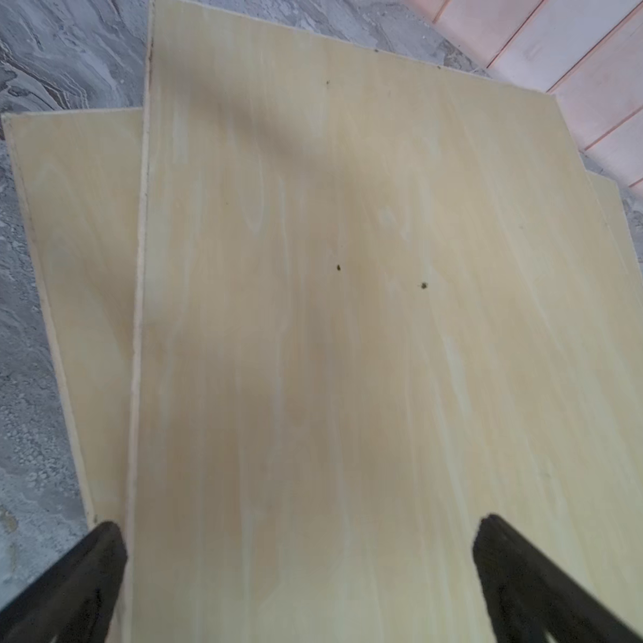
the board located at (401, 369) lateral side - Right.
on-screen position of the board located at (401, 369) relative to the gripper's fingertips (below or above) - Above.
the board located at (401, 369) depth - 17 cm.
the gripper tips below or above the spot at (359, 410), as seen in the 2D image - Below.
